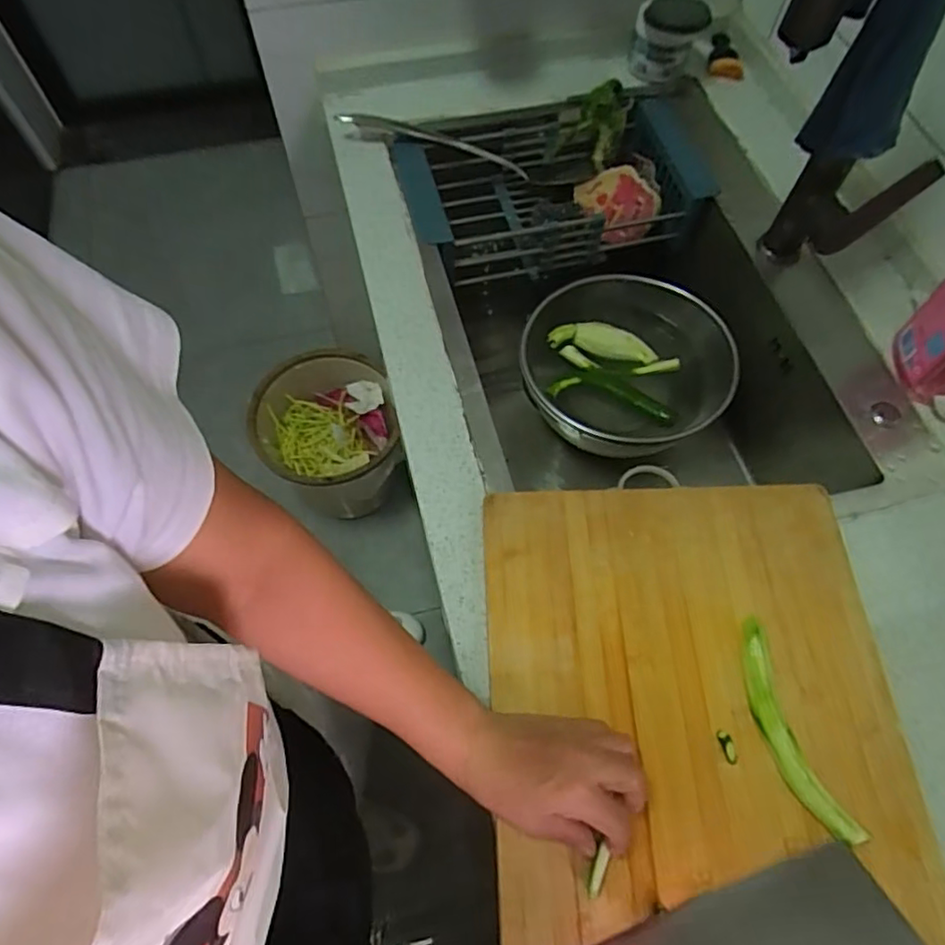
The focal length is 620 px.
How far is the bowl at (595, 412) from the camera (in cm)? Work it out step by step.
Endpoints: (519, 366), (740, 366)
Actual span: about 28.0 cm
Span in pixels = 740 - 519 = 221 px
Depth = focal length * actual span / span in pixels = 620 * 28.0 / 221 = 78.6 cm
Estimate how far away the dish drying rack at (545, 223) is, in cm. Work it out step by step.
Endpoints: (409, 214), (708, 164)
Actual span: about 41.0 cm
Span in pixels = sqrt((708 - 409)^2 + (214 - 164)^2) = 303 px
Depth = focal length * actual span / span in pixels = 620 * 41.0 / 303 = 83.9 cm
